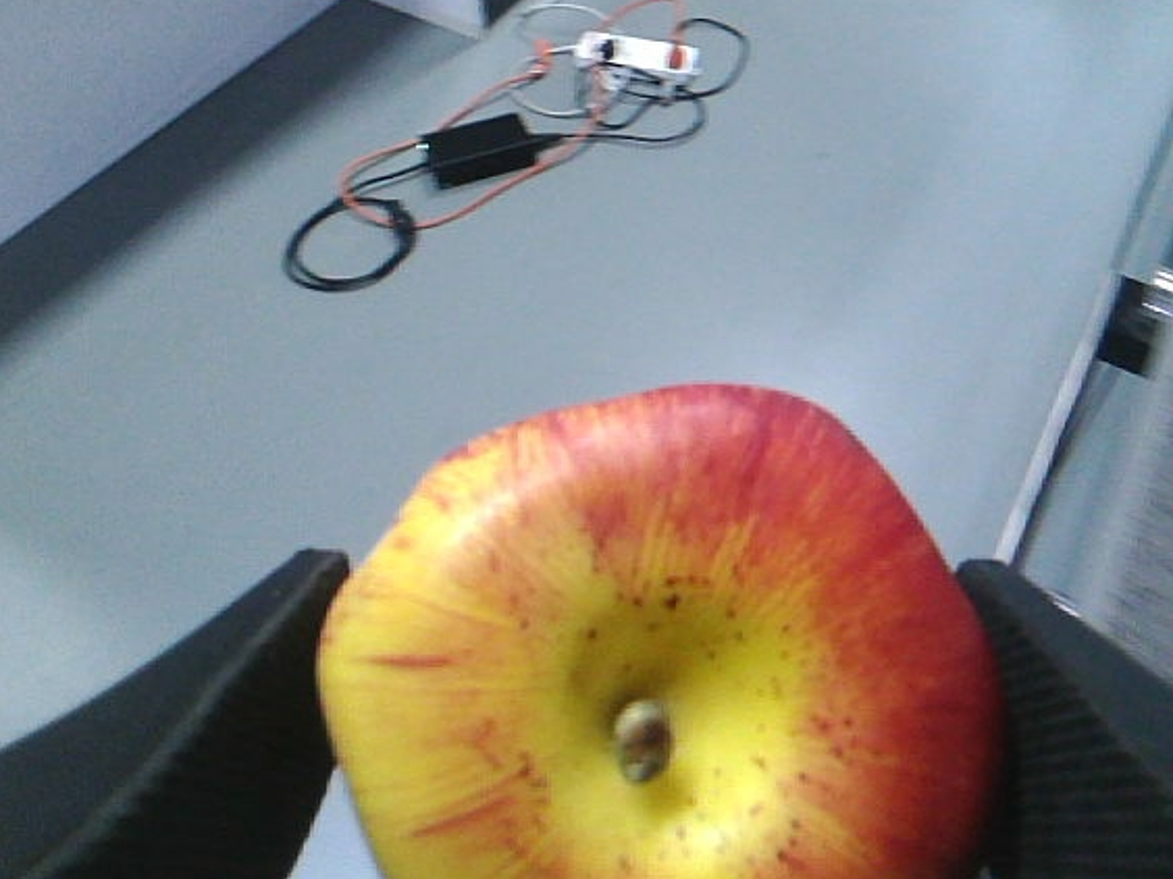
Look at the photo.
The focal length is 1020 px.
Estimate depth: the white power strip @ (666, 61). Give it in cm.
187.1 cm

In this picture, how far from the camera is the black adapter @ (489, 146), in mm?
1682 mm

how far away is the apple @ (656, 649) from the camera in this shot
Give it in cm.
9.8 cm

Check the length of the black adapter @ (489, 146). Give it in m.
0.187 m

